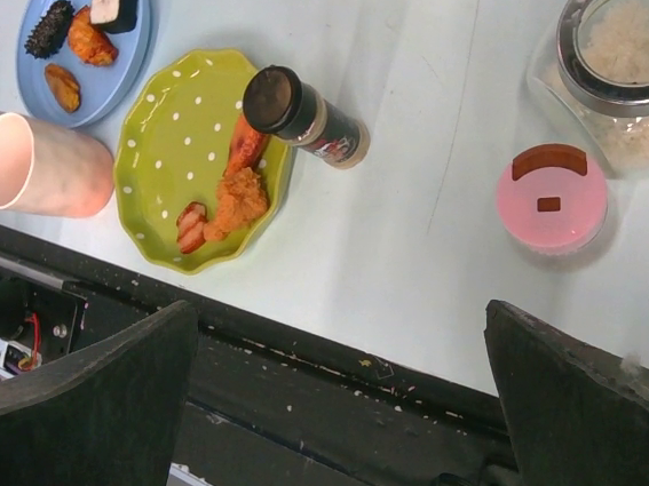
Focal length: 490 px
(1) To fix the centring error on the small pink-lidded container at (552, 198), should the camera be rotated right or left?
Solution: Right.
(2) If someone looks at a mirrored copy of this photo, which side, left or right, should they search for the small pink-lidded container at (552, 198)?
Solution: Left.
